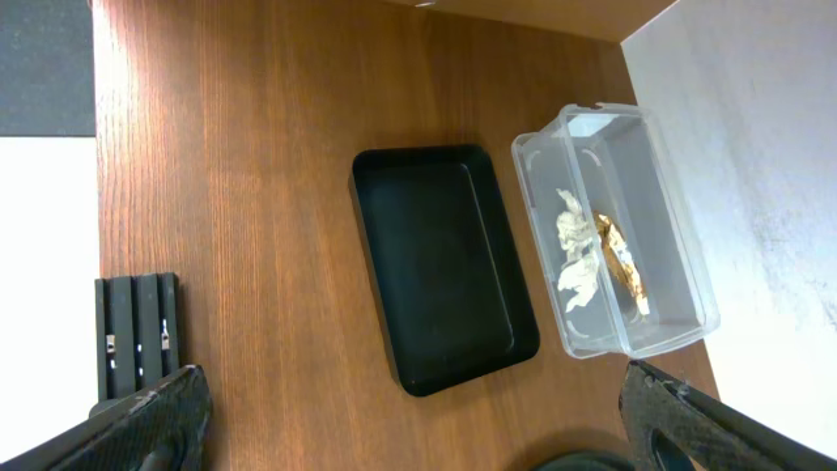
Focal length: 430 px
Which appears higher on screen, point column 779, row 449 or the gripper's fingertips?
the gripper's fingertips
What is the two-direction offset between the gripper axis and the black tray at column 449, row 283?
right 1.4 inches / down 8.3 inches
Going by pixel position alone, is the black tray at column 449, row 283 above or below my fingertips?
above
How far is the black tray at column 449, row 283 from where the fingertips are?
16.9 inches
